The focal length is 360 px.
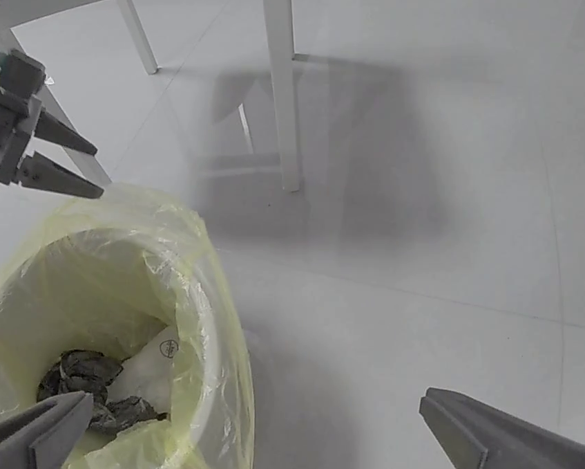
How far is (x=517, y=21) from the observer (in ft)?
2.697

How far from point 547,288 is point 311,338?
0.365 metres

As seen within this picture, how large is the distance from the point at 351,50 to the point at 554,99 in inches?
18.53

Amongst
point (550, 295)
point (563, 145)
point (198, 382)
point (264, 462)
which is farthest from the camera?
point (563, 145)

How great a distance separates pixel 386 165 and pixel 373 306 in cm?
24.8

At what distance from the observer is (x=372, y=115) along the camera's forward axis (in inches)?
25.99

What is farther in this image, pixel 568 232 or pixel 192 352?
pixel 568 232

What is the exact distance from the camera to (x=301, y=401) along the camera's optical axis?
0.433 meters

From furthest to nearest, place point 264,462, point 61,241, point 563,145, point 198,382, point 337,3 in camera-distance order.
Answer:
point 337,3
point 563,145
point 264,462
point 61,241
point 198,382

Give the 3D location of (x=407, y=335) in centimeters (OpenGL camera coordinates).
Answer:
(15.5, -13.4, -46.6)

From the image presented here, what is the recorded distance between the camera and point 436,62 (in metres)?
0.732

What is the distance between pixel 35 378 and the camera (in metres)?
0.290

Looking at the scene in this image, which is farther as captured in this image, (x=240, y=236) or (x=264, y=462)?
(x=240, y=236)

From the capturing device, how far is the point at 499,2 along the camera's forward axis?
87.5 cm

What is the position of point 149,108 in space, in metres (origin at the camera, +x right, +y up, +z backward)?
(-0.308, 0.274, -0.711)

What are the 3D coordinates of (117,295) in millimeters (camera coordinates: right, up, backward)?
(-175, -63, -331)

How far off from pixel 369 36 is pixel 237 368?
2.699 ft

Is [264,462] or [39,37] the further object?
[39,37]

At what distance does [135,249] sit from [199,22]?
0.854 metres

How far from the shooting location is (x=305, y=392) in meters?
0.438

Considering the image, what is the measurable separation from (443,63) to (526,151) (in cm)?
27.5

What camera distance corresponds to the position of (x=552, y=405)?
0.404 meters

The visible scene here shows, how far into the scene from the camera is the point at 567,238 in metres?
0.517
